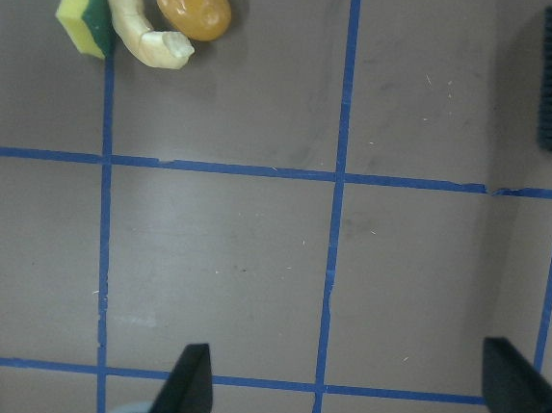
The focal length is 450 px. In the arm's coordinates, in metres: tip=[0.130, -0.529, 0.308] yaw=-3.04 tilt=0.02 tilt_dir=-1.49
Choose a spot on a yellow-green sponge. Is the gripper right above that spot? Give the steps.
Yellow-green sponge: pixel (82, 12)
Where the gripper would land: (324, 220)
Error right in the picture ≈ -0.213 m
Error up in the picture ≈ 0.203 m
Picture right, in the arm's axes = (cos(yaw), sin(yaw)) = (cos(-3.04), sin(-3.04)) = (-0.995, -0.101)
Picture up, in the arm's axes = (-sin(yaw), cos(yaw)) = (0.101, -0.995)
Move = error right × picture right + error up × picture up = -0.213 × (-0.995, -0.101) + 0.203 × (0.101, -0.995) = (0.232, -0.180) m
Target = tip + move = (0.130, -0.529) + (0.232, -0.180) = (0.362, -0.709) m
Distance to move = √(0.232² + (-0.180)²) = 0.294 m
Lined up (within 0.02 m)? 0.294 ≥ 0.02, so no
